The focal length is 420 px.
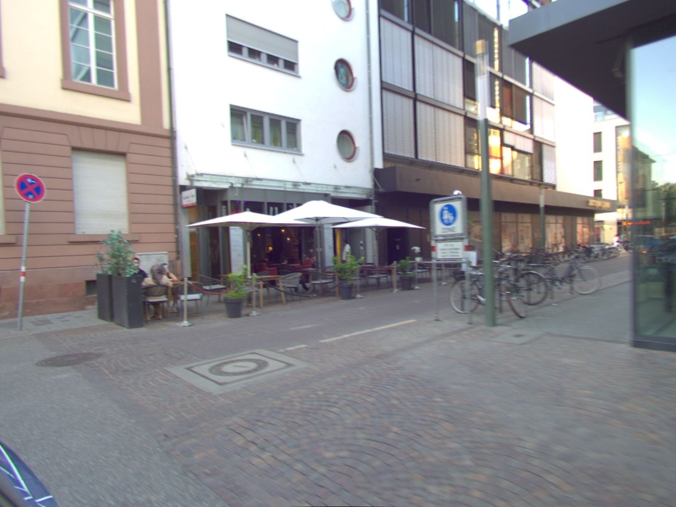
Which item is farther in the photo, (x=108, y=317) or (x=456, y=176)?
(x=456, y=176)

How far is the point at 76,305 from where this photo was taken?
10.8 meters

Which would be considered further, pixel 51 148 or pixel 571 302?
pixel 51 148

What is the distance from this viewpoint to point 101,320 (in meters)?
9.24

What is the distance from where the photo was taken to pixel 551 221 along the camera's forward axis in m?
31.6

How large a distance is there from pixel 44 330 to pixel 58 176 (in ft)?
13.2

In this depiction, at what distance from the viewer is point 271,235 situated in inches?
897

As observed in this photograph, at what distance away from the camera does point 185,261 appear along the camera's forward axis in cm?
1275

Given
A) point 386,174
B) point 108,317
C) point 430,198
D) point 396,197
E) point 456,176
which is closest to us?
point 108,317

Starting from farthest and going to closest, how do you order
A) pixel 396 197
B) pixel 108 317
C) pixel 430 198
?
pixel 430 198
pixel 396 197
pixel 108 317

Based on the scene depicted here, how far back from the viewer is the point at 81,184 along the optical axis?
11127 mm

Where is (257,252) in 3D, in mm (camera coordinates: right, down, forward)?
(-3516, -26, 18520)

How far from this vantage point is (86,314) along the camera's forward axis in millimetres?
10669

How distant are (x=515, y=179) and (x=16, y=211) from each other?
86.4 feet

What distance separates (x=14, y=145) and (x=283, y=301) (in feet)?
23.8

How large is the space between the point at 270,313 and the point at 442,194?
12.5 metres

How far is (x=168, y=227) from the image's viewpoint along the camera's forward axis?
1240cm

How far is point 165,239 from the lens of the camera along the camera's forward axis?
1235 cm

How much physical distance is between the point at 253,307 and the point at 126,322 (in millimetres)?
3314

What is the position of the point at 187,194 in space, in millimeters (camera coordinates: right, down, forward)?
(-4305, -1648, 12123)

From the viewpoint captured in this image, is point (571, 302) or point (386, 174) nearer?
point (571, 302)

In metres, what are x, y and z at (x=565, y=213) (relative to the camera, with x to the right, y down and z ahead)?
(18.39, -3.12, 33.71)

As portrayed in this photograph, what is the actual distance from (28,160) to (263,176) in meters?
6.56
